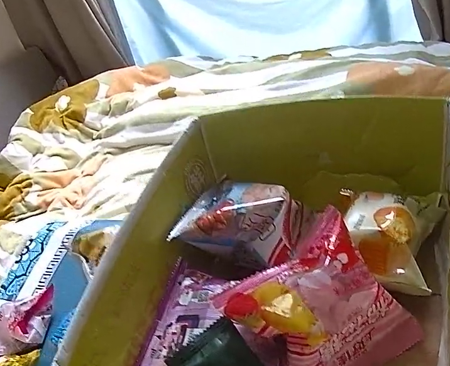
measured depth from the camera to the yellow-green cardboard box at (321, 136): 385 mm
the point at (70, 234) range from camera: 597 mm
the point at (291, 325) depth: 227 mm
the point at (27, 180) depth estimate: 1190 mm
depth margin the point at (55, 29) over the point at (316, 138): 1228 mm
